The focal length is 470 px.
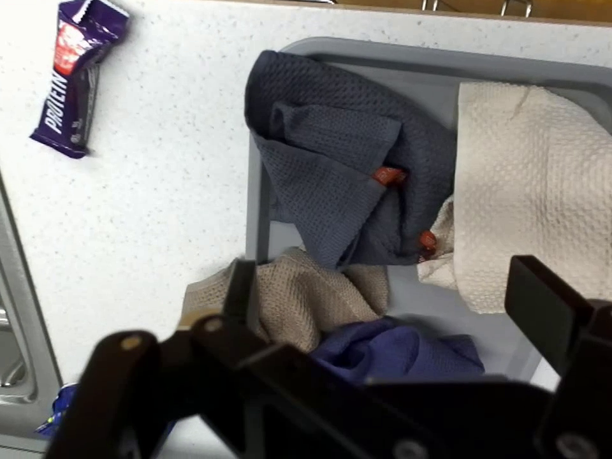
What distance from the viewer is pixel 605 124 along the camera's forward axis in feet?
1.20

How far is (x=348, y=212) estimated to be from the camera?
371mm

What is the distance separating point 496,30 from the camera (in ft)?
1.12

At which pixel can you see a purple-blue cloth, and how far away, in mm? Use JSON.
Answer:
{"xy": [399, 351], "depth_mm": 456}

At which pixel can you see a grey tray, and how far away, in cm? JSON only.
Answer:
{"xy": [456, 58], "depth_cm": 34.3}

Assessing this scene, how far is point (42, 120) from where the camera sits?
1.303 feet

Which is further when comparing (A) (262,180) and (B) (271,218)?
(B) (271,218)

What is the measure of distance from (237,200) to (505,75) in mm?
246

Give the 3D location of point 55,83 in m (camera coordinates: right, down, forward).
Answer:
(-0.200, -0.117, 0.366)

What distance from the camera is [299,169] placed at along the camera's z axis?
1.211 ft

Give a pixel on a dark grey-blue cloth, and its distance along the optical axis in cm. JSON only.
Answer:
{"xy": [342, 140], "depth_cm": 35.7}

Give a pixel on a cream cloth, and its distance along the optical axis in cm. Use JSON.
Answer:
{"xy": [546, 192], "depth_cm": 32.5}

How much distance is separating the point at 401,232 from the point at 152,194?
23.5 cm

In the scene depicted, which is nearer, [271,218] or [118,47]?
[118,47]

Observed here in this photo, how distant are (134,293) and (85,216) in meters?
0.10

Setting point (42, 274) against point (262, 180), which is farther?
point (42, 274)

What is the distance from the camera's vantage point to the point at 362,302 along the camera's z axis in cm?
43.9

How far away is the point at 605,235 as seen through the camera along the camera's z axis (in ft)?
1.00

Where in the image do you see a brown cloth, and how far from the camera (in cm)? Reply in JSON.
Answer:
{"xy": [310, 294], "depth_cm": 44.8}

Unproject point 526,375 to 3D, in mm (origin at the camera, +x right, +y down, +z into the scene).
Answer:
(230, 152, 494)

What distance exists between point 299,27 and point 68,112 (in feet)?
0.66

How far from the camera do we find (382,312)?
45.3 cm
